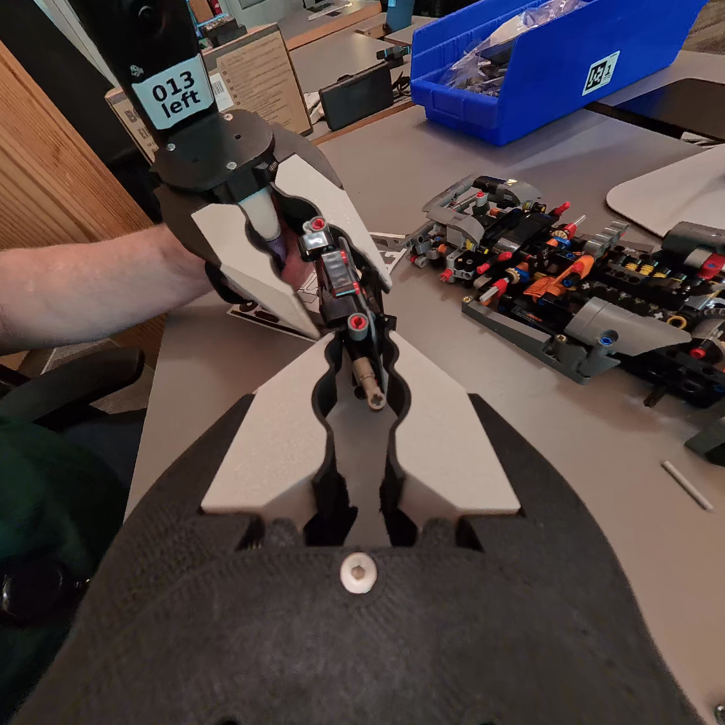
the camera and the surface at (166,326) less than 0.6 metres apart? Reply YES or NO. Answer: YES.
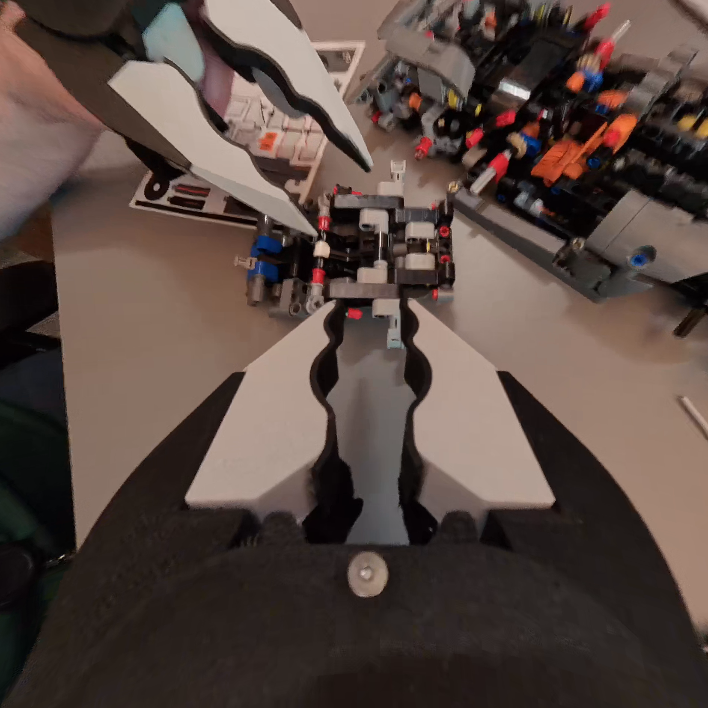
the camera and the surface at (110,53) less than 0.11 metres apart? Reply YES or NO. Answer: NO.
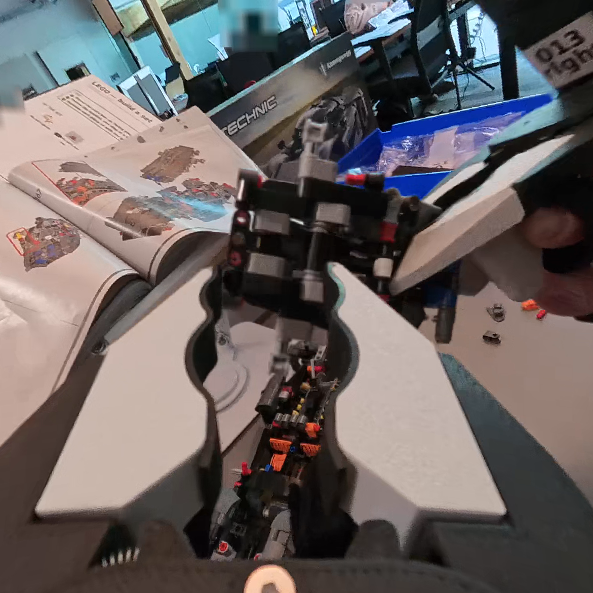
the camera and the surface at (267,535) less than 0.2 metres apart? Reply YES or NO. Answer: NO.
